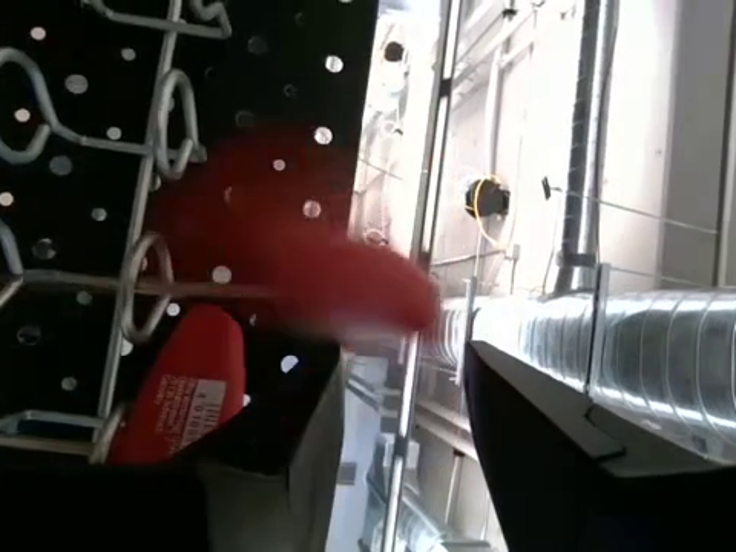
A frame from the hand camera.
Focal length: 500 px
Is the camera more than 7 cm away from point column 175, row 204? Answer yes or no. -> Yes.
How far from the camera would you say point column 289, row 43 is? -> 17.6 cm.
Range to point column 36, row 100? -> 15.3 cm.
